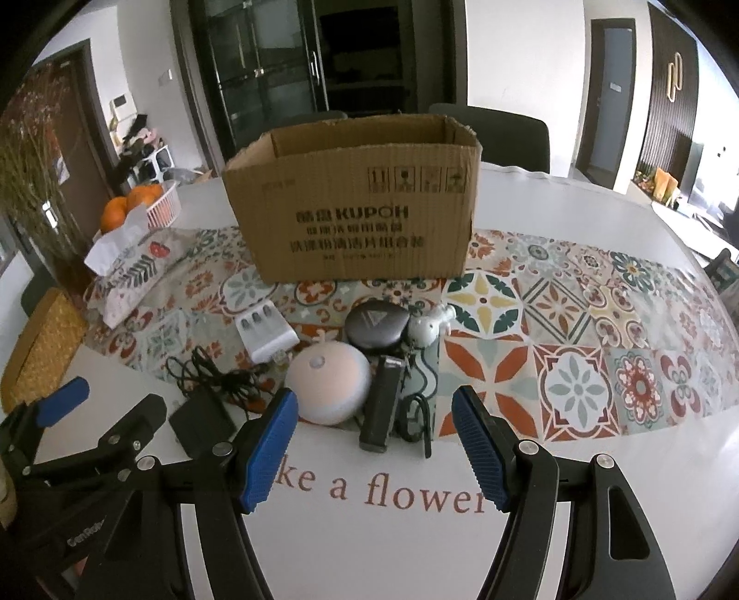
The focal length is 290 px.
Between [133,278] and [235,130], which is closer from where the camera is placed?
[133,278]

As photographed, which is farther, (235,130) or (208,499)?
(235,130)

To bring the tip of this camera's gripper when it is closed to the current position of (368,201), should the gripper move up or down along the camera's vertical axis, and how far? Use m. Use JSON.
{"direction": "up", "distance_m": 0.138}

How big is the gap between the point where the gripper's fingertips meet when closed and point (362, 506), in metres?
0.11

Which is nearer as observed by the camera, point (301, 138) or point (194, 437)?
point (194, 437)

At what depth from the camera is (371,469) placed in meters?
0.19

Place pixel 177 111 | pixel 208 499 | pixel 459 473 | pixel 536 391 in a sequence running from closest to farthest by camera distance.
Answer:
pixel 208 499
pixel 459 473
pixel 536 391
pixel 177 111

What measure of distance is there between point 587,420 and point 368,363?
0.20 metres

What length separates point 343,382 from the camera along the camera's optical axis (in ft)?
0.67

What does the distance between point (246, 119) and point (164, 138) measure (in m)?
0.65

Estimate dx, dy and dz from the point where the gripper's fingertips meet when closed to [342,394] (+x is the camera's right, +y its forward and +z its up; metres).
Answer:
(-0.024, 0.072, -0.019)

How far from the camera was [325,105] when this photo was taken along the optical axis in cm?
120.2

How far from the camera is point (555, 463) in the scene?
0.06 meters

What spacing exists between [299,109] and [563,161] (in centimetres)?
149.0

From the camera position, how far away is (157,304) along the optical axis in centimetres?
33.2

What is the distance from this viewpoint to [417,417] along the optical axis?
21.3 centimetres

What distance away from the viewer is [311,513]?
6.63 inches

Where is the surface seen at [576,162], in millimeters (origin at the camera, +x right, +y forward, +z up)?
(2487, 2436, 1909)

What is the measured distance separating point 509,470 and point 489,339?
0.659 feet

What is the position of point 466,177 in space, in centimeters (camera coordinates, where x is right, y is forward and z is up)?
(7.9, 21.3, 12.0)

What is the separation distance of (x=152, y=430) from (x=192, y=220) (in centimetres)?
54.4

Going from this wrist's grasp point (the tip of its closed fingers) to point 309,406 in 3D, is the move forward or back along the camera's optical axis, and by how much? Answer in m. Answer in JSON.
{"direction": "forward", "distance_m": 0.071}

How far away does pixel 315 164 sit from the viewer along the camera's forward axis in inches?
8.00

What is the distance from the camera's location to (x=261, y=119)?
4.300 ft

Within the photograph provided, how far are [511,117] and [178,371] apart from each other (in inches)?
36.31

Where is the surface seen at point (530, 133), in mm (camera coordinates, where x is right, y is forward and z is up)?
(436, 582, 514)

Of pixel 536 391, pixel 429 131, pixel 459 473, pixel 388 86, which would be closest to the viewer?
pixel 459 473
